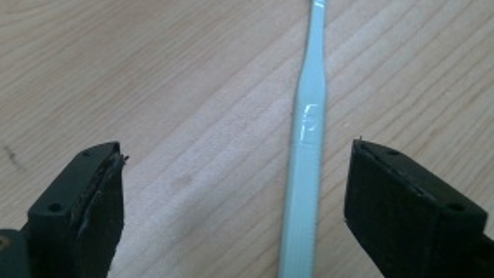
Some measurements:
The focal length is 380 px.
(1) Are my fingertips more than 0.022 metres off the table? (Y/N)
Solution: Y
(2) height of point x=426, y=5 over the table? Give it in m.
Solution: approximately 0.000 metres
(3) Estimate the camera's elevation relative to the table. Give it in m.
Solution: approximately 0.158 metres
